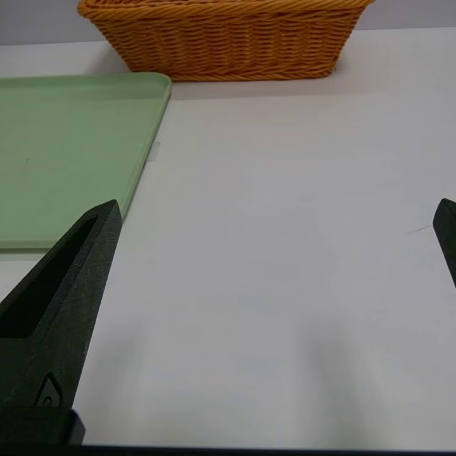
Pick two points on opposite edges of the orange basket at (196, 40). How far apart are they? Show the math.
Physical size ~ 23.8 cm
Edges: (107, 40), (346, 40)
Size in pixels = 346 - 107 = 239 px
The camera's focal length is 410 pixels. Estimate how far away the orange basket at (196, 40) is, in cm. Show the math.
Distance = focal length * physical size / size in pixels = 410 * 23.8 / 239 = 40.8 cm
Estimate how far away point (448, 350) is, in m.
0.200
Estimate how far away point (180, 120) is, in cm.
39.2
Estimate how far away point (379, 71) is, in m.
0.451
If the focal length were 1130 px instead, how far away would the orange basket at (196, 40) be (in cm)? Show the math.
Distance = focal length * physical size / size in pixels = 1130 * 23.8 / 239 = 112.5 cm
